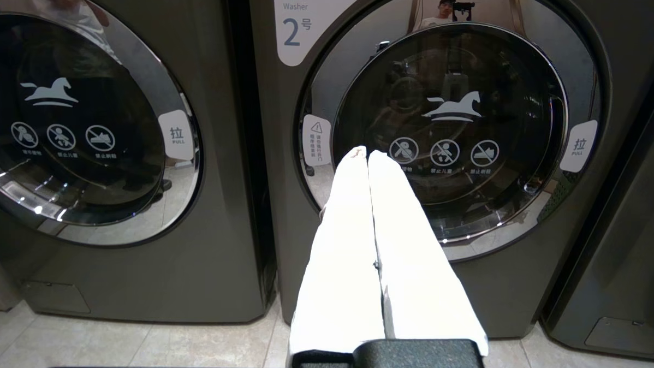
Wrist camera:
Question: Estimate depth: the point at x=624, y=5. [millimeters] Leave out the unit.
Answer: 507

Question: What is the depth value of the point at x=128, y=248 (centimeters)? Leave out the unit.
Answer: 82.8

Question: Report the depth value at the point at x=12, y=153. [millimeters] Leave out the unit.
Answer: 726

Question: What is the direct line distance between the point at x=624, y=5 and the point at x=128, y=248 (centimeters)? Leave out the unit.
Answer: 102.5

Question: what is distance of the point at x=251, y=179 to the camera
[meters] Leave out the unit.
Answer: 0.781

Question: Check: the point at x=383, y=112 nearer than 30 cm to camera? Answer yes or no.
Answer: no

